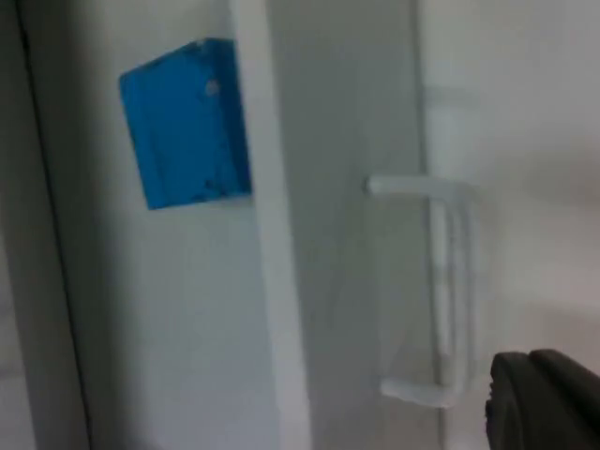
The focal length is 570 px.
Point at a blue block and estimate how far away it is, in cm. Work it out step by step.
Location: (186, 123)
Endpoints: (174, 51), (194, 203)
Span in the image = sqrt((194 - 174)^2 + (203 - 51)^2) = 153 px
True span ≈ 5.2 cm
Depth = focal length * true span / span in the image = 570 * 5.2 / 153 = 19.4 cm
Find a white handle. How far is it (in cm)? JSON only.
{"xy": [460, 286], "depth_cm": 20.2}
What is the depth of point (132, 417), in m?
0.340
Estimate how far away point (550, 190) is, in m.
0.176
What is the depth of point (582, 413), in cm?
9.2
